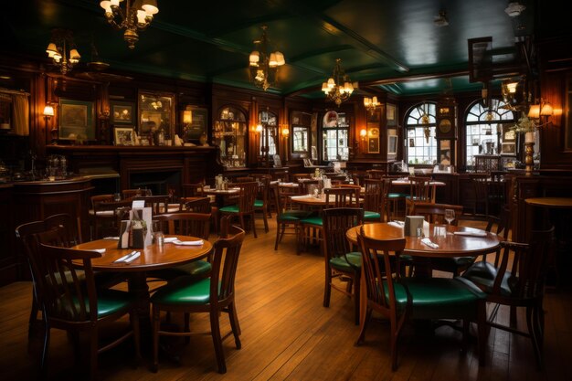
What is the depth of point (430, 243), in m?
3.338
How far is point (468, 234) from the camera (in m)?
3.742
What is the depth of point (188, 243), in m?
3.479
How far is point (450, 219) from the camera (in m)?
3.746
